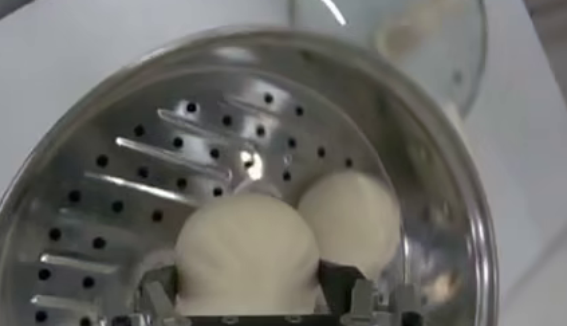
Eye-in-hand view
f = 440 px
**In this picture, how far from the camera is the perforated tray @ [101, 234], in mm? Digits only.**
243

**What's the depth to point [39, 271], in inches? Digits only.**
8.9

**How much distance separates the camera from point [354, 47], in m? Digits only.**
0.241

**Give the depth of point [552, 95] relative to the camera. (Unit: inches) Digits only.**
26.8

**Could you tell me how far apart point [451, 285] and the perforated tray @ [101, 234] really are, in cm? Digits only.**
23.2

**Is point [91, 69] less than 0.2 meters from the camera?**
No.

